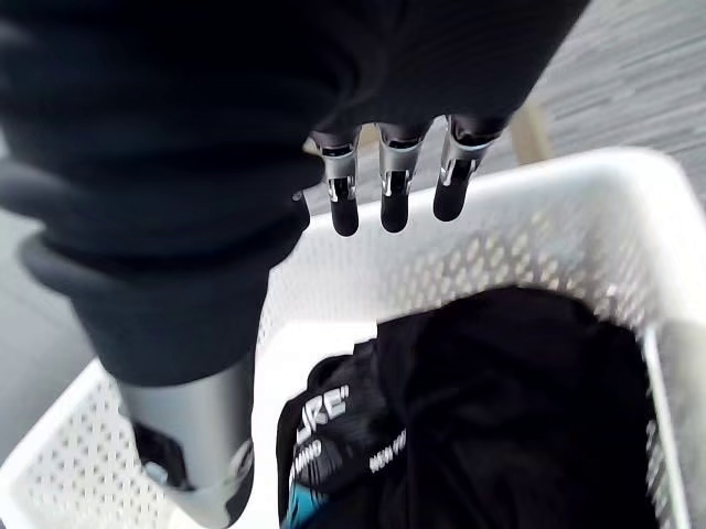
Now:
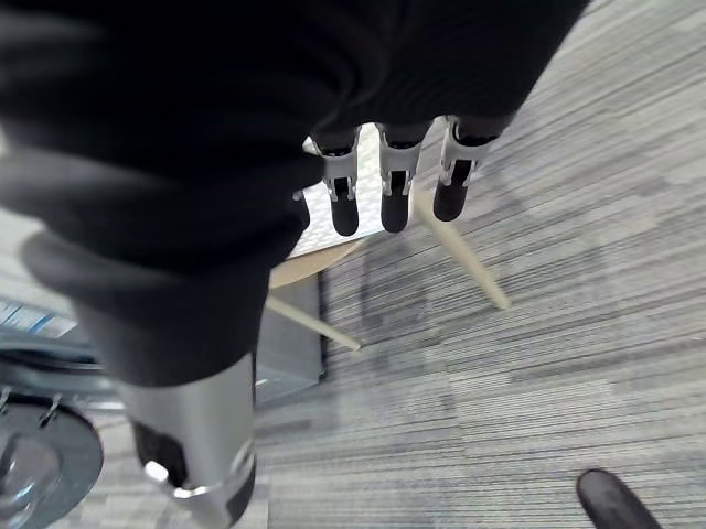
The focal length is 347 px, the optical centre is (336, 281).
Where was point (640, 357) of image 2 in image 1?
out of view
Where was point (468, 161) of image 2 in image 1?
on the gripper
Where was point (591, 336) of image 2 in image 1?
out of view
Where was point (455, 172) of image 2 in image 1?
on the gripper
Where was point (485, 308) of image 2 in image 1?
out of view
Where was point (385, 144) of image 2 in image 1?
on the gripper
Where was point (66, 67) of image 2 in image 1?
on the gripper
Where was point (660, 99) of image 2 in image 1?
out of view
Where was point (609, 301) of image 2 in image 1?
out of view
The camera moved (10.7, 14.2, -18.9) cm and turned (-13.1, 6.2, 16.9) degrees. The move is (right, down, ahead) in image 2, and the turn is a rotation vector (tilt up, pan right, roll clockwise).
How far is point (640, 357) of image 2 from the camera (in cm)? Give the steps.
Same point in image 1: out of view, so can't triangulate
Depth ≈ 48.2 cm
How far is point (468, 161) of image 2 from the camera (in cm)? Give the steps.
Same point in image 1: it moves with the camera, so can't triangulate
Depth ≈ 13.9 cm
